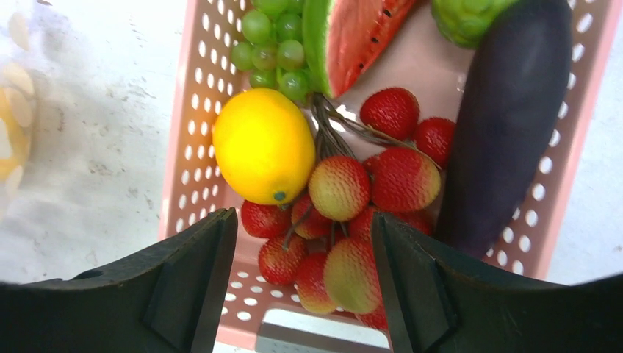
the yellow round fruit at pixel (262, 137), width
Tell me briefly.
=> Somewhere near 57 mm.
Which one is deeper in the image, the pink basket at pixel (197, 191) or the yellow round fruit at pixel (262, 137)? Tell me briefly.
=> Farther: the pink basket
